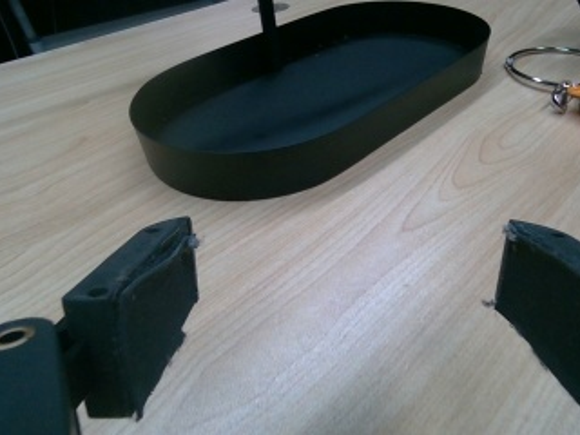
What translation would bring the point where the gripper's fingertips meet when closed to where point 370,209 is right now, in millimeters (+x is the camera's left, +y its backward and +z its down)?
(-28, -92, -12)

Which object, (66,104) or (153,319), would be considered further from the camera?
(66,104)

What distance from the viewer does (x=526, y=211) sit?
192 millimetres

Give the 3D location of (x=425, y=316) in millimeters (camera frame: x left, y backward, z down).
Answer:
(-54, -155, 40)

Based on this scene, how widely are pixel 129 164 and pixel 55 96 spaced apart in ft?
0.52

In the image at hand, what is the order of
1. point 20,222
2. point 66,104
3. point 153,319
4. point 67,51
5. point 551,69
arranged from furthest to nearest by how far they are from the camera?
point 67,51 → point 66,104 → point 551,69 → point 20,222 → point 153,319

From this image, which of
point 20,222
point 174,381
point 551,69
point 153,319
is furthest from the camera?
point 551,69

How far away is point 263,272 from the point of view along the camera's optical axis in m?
0.18

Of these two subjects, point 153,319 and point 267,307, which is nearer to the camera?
point 153,319

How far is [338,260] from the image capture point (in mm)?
182

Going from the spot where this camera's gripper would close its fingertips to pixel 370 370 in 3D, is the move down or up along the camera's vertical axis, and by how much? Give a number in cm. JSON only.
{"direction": "down", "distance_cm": 4.8}

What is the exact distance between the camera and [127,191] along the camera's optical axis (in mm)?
238

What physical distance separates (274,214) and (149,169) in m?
0.10

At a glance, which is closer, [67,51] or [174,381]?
[174,381]

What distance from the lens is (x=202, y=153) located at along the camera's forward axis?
204mm

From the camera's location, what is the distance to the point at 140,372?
0.07m

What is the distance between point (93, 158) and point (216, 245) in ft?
0.43

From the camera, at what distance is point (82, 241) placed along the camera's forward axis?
0.21 metres

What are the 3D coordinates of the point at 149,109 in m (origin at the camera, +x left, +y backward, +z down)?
(0.095, -0.272, -0.073)

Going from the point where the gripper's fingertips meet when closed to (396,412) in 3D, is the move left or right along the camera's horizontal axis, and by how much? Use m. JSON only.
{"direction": "right", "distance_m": 0.021}

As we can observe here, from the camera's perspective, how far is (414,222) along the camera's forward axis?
19.4 centimetres

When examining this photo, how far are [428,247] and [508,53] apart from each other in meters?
0.26

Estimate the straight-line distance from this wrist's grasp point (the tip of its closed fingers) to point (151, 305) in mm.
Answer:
57

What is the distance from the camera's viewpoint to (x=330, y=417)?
131 mm

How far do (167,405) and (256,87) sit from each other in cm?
25.6

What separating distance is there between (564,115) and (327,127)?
0.16 metres

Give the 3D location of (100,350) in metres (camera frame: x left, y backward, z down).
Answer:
(0.031, -0.066, 0.022)
